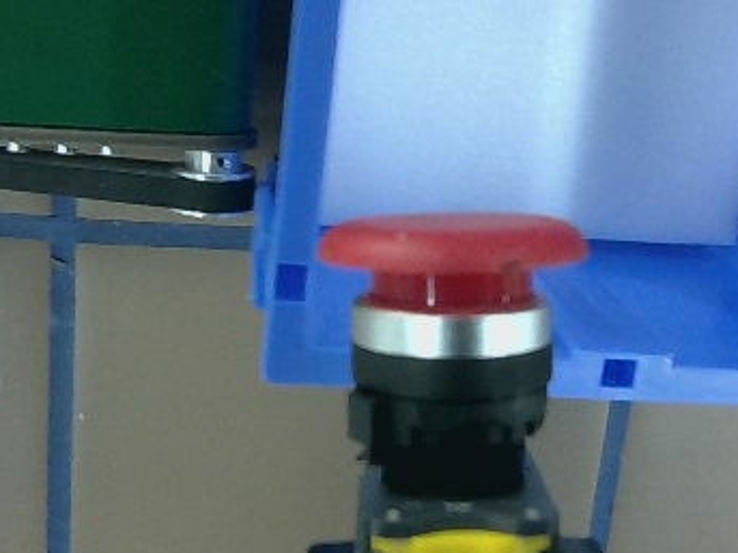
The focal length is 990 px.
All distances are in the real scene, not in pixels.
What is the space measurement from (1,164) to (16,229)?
2.90 inches

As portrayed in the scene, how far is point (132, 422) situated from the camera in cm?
40.3

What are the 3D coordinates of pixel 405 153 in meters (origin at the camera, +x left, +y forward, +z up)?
(-0.013, 0.363, 0.045)

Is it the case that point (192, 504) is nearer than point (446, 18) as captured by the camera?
No

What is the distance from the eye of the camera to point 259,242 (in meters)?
0.301

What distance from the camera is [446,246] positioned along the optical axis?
13.6 cm

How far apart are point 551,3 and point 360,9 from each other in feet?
0.226

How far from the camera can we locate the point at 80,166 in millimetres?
306

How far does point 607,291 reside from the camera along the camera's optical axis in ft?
1.088

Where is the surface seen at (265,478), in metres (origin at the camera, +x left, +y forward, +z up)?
(0.042, 0.415, -0.083)

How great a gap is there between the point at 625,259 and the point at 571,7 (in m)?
0.094

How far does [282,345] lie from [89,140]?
0.091 meters

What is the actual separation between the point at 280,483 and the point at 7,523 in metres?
0.112

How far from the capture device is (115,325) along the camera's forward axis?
0.390 metres

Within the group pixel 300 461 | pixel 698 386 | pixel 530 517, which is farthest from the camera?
pixel 300 461

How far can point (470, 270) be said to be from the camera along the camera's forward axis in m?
0.137

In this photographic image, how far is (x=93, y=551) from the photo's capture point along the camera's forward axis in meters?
0.420

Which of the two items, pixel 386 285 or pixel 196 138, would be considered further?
pixel 196 138

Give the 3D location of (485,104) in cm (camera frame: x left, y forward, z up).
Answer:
(-4.2, 35.9, 6.3)

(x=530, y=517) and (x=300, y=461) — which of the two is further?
(x=300, y=461)

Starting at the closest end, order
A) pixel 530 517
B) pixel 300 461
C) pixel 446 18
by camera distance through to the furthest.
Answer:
1. pixel 530 517
2. pixel 446 18
3. pixel 300 461

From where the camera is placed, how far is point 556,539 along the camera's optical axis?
0.138 m

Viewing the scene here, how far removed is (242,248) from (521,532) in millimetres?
264
